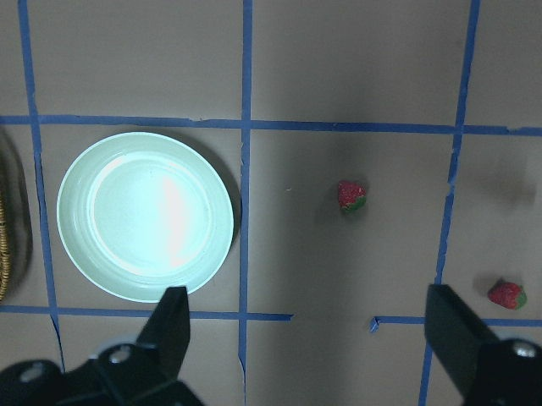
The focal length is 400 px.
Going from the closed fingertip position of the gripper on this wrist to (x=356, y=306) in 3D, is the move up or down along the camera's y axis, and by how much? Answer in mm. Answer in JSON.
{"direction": "down", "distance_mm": 92}

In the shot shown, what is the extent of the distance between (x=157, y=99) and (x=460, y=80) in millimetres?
333

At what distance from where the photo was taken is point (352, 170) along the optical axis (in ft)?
1.49

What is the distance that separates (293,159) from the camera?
1.478 ft

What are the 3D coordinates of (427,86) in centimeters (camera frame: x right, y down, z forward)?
(16.3, -12.6, 43.2)

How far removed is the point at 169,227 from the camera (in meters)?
0.47

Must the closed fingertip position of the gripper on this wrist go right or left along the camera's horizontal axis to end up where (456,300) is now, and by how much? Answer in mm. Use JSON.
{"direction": "right", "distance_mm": 48}

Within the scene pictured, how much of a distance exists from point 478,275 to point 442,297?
0.40 m

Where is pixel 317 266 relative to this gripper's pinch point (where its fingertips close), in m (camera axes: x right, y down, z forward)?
(0.036, 0.039, 0.320)

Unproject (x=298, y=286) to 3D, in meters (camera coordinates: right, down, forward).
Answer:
(0.025, 0.104, 0.485)

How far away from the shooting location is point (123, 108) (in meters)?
0.44

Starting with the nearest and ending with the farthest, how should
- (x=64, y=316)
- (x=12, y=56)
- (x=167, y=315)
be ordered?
(x=167, y=315) → (x=12, y=56) → (x=64, y=316)

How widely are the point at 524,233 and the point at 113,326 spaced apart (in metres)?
0.52

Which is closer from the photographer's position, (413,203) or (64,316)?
(413,203)

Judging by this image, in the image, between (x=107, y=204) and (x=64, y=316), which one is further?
(x=64, y=316)

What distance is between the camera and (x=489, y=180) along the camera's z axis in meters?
0.46

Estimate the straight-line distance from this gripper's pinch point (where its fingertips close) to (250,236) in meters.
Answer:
0.32

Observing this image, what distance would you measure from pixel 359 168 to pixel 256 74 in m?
0.16

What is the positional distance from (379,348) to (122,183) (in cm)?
37.5

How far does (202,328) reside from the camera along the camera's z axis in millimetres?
499

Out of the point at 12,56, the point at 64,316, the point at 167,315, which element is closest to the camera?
the point at 167,315

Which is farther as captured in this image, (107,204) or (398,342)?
(398,342)

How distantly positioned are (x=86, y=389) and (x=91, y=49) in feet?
1.38

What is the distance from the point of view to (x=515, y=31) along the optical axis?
420 mm

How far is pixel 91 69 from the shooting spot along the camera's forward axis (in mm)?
430

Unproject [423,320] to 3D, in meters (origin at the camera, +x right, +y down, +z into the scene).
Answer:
(0.182, 0.149, 0.495)

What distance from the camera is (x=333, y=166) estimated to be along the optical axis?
45.2cm
